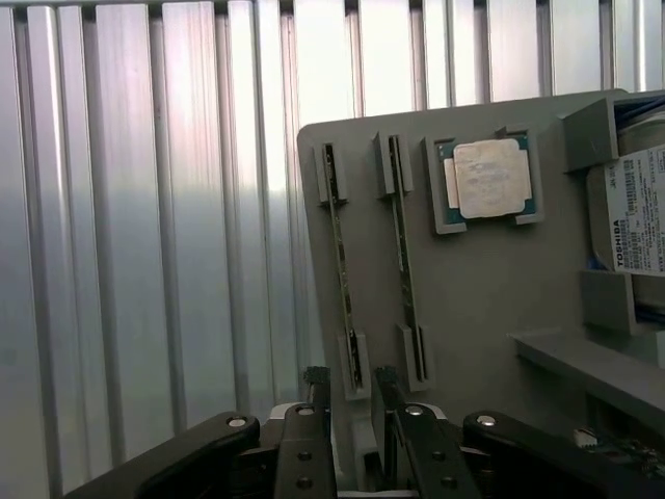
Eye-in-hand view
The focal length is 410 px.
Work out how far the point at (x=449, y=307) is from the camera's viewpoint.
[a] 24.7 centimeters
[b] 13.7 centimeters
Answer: a
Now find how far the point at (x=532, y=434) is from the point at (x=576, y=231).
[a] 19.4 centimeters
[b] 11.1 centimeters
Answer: a
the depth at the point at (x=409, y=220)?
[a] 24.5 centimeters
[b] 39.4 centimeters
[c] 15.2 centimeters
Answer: a
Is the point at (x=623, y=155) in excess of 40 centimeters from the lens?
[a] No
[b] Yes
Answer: a
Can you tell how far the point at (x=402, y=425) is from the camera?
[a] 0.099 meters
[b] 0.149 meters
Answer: a
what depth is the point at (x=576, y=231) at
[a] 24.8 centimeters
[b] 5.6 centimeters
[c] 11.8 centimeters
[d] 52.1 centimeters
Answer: a
